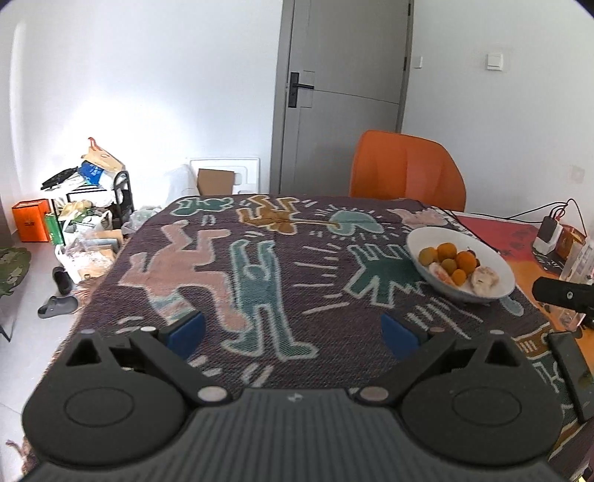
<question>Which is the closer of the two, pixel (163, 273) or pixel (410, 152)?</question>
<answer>pixel (163, 273)</answer>
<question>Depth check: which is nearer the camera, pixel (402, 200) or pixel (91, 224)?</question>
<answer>pixel (402, 200)</answer>
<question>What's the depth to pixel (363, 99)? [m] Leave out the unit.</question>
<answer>1.60</answer>
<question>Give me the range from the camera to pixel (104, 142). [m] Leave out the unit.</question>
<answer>1.49</answer>
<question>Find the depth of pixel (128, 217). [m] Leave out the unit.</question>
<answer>1.64</answer>
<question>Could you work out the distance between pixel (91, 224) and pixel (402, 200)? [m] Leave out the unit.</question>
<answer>1.59</answer>
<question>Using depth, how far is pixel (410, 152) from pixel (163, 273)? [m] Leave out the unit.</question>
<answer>0.90</answer>
